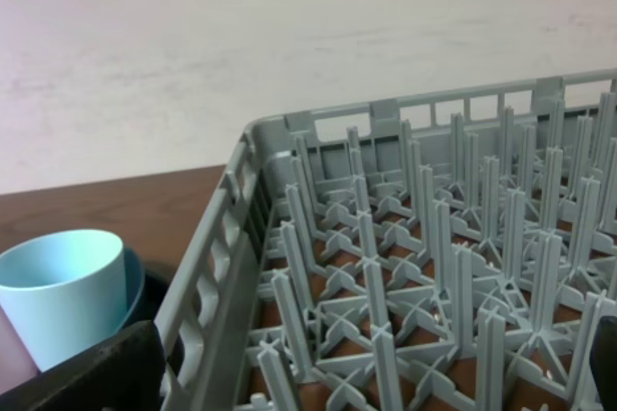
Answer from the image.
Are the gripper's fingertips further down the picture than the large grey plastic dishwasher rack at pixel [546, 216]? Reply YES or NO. YES.
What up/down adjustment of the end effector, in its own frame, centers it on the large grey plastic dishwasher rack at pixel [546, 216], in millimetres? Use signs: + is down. 97
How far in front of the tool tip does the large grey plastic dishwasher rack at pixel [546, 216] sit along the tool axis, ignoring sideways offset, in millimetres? 262
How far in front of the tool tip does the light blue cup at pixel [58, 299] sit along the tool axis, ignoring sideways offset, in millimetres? 137
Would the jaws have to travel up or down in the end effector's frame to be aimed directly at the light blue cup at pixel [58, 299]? down
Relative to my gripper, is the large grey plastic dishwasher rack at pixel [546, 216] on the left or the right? right
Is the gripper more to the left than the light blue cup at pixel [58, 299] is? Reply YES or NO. NO.
